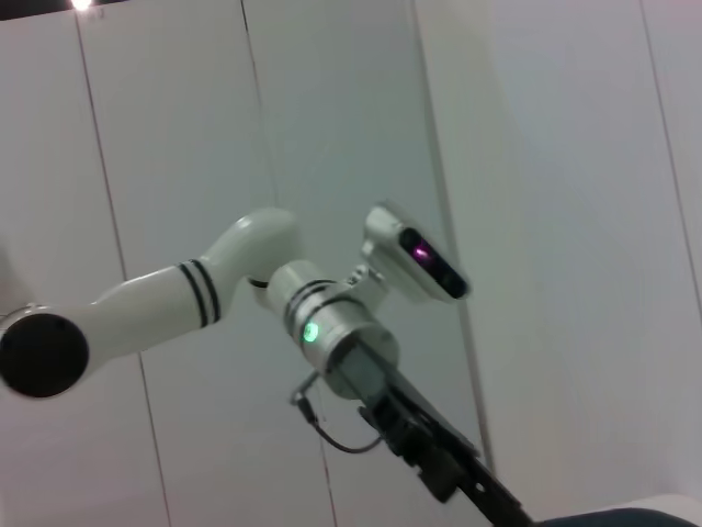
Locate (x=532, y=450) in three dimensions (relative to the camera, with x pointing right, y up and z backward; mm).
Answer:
(308, -328, -1183)

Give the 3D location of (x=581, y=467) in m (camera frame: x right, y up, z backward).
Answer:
(0.339, -0.306, -1.017)

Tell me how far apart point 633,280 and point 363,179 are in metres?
0.81

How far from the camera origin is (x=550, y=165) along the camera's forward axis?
958mm

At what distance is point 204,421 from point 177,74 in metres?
0.79

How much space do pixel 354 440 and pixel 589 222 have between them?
2.658 feet

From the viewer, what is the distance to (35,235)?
151.7 centimetres

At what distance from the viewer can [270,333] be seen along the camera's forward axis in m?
1.49

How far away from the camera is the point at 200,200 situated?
5.013 feet

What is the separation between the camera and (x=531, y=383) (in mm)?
1139

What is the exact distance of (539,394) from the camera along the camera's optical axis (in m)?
1.12

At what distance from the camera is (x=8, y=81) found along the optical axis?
1527mm

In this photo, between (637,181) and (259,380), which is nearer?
(637,181)

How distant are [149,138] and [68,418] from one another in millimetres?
654

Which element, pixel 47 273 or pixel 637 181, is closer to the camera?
pixel 637 181

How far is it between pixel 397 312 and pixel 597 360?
61.8 centimetres

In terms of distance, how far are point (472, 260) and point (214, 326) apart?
0.59 m

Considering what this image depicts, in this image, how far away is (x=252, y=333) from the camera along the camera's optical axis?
58.58 inches

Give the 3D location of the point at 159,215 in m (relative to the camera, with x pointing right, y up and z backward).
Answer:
(-0.455, 0.114, -1.526)

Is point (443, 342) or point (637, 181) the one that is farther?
point (443, 342)

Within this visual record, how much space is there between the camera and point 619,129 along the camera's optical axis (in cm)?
79.0
